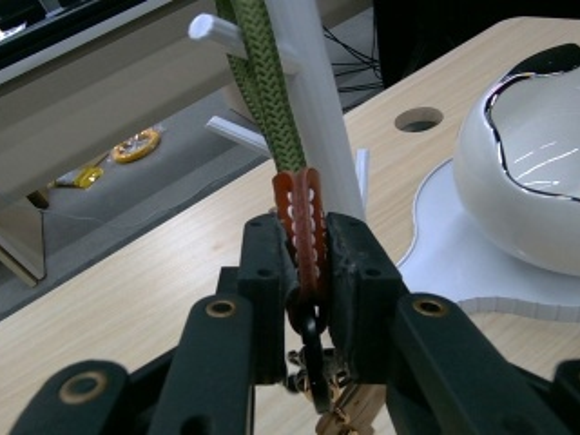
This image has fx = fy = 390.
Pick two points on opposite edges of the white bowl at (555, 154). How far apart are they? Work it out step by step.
Real size ≈ 12.1 cm
Edge pixels: (554, 48), (554, 270)
Size in pixels = 270 − 48 = 222 px
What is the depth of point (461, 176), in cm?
23.5
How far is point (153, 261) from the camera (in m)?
0.38
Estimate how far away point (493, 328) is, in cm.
23.5
